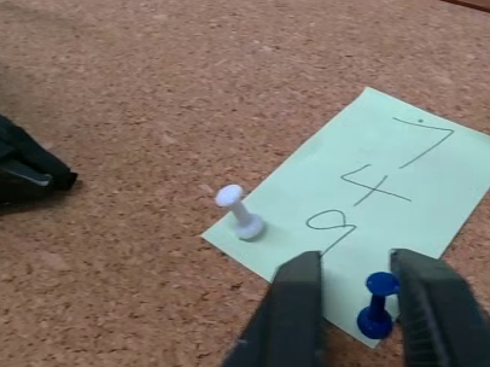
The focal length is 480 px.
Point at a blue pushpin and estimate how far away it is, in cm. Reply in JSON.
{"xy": [378, 302], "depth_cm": 9.6}
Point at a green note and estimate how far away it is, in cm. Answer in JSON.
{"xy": [381, 201], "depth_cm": 12.5}
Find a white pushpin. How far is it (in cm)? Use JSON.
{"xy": [240, 211], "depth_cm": 11.3}
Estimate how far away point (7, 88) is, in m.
0.160
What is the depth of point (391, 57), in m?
0.175
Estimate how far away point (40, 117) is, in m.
0.149
